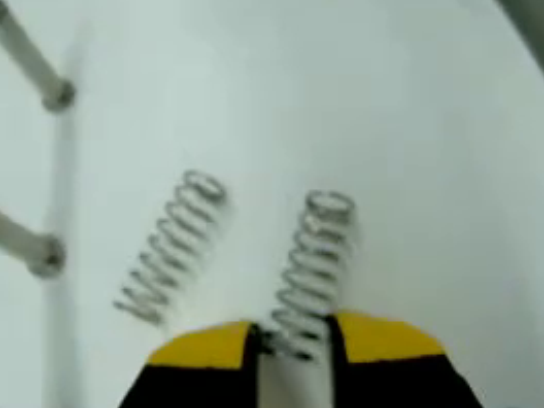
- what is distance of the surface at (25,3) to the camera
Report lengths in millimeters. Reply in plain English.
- Measured from the camera, the surface at (25,3) is 211 millimeters away.
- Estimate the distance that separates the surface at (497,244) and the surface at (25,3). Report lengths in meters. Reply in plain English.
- The surface at (25,3) lies at a distance from the surface at (497,244) of about 0.269 meters.
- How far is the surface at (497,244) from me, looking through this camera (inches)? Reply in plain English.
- The range from the camera to the surface at (497,244) is 5.1 inches.
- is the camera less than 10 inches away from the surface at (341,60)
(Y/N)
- Y.
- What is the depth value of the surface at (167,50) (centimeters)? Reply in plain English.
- From where the picture was taken, the surface at (167,50) is about 17.8 centimeters away.
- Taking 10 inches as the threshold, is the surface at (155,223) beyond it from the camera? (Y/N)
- N.
